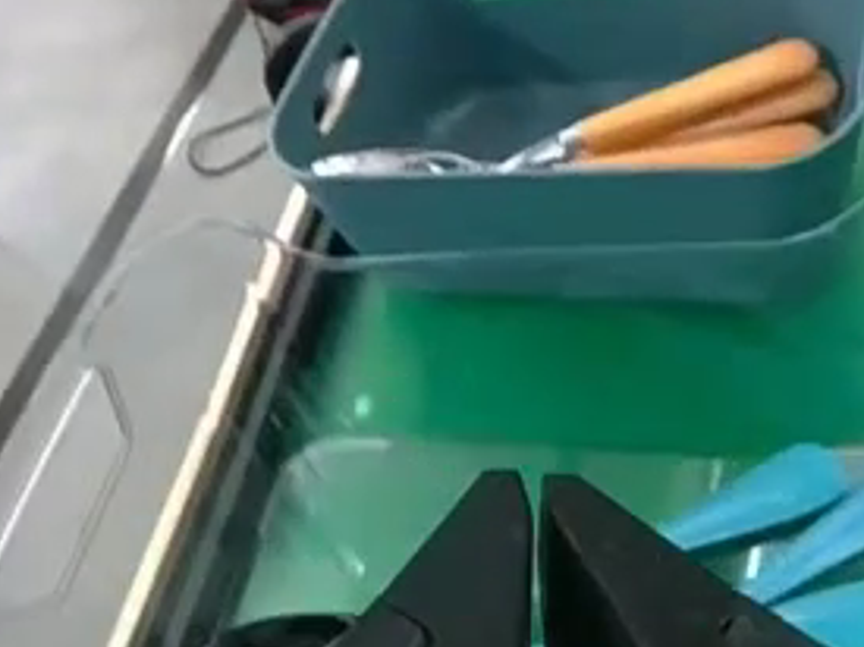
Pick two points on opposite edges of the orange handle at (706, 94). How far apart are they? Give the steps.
True span ≈ 9.4 cm
Endpoints: (578, 145), (814, 51)
Span in pixels = sqrt((814 - 578)^2 + (145 - 51)^2) = 254 px
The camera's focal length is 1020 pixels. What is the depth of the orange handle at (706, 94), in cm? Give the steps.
Depth = focal length * true span / span in pixels = 1020 * 9.4 / 254 = 37.7 cm
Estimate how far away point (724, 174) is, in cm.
28.5
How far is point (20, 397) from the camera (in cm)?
172.7
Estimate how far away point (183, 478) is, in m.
0.36
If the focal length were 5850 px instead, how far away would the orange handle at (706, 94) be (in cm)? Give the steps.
Depth = focal length * true span / span in pixels = 5850 * 9.4 / 254 = 216.5 cm
